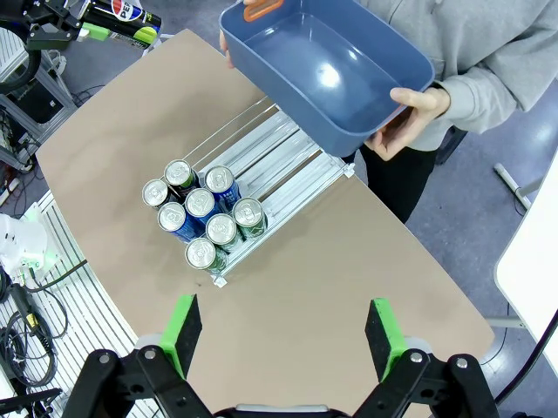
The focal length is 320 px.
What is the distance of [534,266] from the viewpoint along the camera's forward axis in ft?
2.05

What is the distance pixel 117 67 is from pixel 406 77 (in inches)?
80.43

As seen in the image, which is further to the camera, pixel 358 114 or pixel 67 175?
pixel 67 175

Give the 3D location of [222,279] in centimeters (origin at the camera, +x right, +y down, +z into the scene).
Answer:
(-11.4, 12.7, 62.0)

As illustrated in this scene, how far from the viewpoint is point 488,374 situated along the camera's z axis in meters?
1.36

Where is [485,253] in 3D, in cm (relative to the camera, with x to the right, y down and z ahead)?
(120.9, 21.9, 155.0)

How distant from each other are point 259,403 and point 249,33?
69.2 centimetres

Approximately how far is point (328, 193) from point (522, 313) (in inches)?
23.61

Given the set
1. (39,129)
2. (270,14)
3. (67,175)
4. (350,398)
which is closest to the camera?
(270,14)

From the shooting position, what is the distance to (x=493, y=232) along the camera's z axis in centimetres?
157.9

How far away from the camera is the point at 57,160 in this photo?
2.306ft

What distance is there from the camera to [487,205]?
1.62 m

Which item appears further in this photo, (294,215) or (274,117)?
(274,117)

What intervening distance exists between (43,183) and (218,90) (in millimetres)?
1596

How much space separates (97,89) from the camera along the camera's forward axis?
68.59 inches

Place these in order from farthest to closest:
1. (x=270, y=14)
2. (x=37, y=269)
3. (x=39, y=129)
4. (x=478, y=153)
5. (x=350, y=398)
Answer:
1. (x=478, y=153)
2. (x=39, y=129)
3. (x=37, y=269)
4. (x=350, y=398)
5. (x=270, y=14)

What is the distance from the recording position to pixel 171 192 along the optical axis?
55.8cm

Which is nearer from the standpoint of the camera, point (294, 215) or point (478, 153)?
point (294, 215)

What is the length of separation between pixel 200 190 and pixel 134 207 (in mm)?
245

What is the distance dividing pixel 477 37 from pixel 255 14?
0.35 meters

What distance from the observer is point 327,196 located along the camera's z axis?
2.197 ft

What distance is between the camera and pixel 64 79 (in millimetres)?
1782

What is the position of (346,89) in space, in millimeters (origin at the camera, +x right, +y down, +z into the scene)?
(108, -203, 463)
